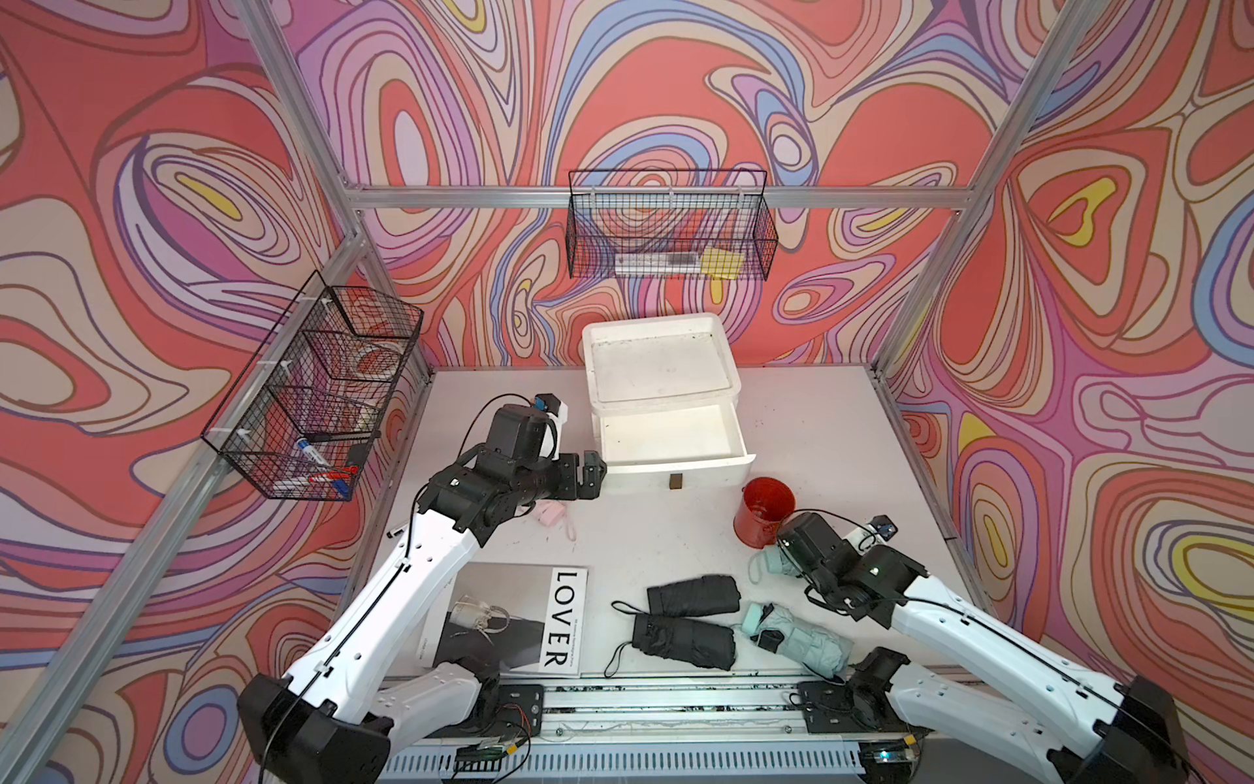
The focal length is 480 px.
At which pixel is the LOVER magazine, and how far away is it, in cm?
(528, 618), 80.6 cm
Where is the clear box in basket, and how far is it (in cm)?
(662, 262), 82.8 cm
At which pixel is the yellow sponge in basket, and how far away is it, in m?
(715, 261), 0.926 m
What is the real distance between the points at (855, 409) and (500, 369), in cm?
89.3
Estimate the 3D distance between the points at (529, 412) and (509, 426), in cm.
4.4
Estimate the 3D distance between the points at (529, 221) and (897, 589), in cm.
89.4
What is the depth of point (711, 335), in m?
0.953
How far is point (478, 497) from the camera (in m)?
0.494
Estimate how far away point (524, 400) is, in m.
0.646
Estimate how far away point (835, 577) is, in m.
0.598
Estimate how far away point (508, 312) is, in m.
1.144
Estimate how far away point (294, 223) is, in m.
0.796
